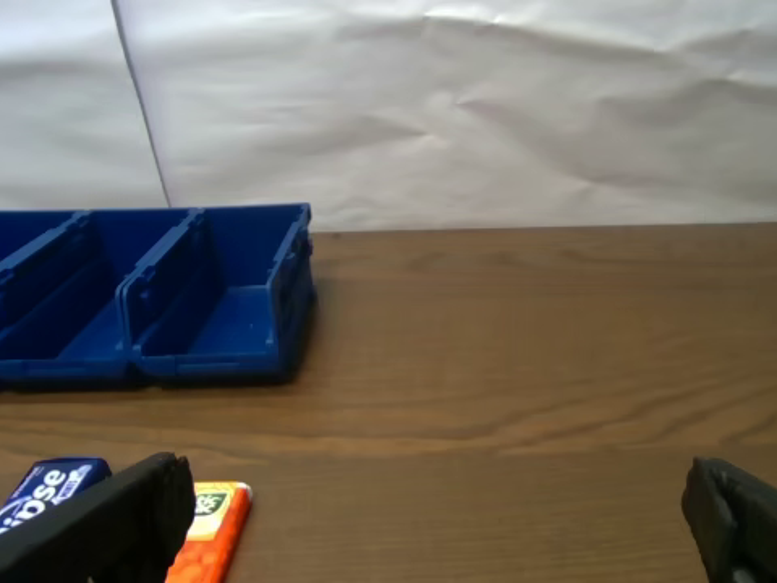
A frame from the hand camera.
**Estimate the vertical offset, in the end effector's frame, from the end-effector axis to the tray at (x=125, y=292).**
84 mm down.

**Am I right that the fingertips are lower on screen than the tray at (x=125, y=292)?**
Yes.

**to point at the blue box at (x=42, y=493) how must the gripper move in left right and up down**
197 mm left, then 131 mm down.

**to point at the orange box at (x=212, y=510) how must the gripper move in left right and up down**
121 mm left, then 150 mm down.

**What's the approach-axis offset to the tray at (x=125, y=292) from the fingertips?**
About 222 mm.

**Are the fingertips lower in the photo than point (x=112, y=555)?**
No.

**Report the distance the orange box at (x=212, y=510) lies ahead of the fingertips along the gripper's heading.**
About 110 mm.

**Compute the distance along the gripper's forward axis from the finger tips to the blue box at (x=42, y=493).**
About 102 mm.

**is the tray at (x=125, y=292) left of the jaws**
Yes.

